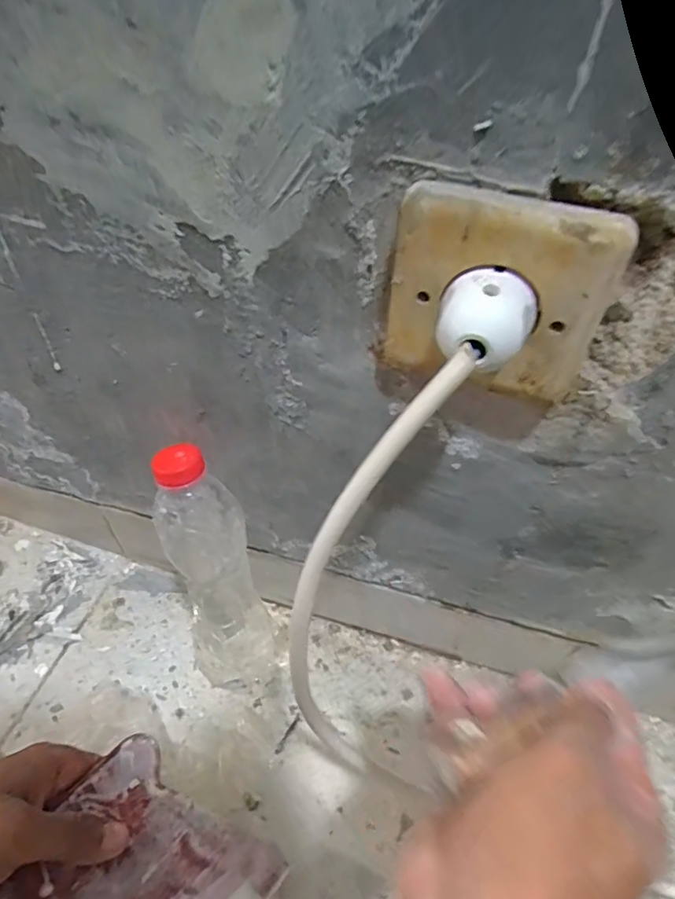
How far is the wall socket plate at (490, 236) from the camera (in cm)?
20.9
